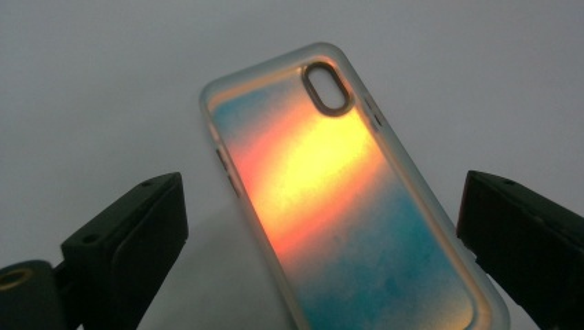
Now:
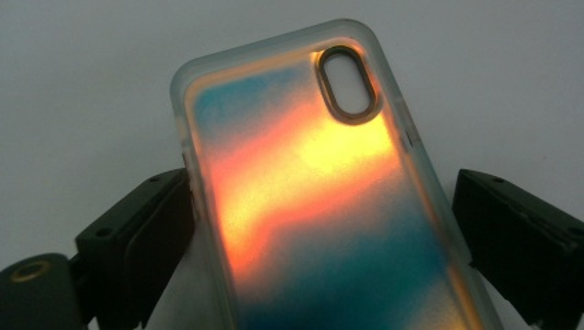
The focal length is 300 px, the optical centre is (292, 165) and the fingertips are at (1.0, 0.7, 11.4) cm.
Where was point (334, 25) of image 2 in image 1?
[312, 48]
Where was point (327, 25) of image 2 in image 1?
[307, 48]
